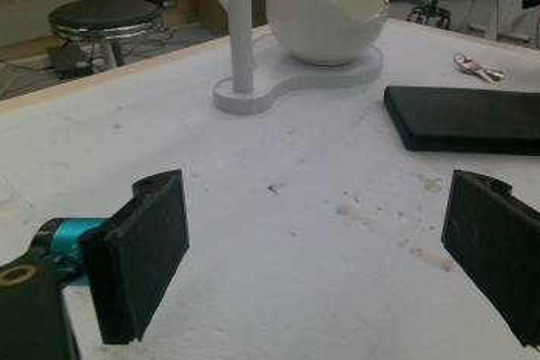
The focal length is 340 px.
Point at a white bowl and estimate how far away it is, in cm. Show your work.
Location: (327, 30)
Opposite edges: (272, 32), (380, 32)
Span in pixels = 380 - 272 = 108 px
True span ≈ 11.6 cm
Distance from the camera = focal length × true span / span in pixels = 340 × 11.6 / 108 = 36.5 cm
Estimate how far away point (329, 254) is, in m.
0.195
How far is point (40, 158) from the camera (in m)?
0.252
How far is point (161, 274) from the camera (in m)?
0.086
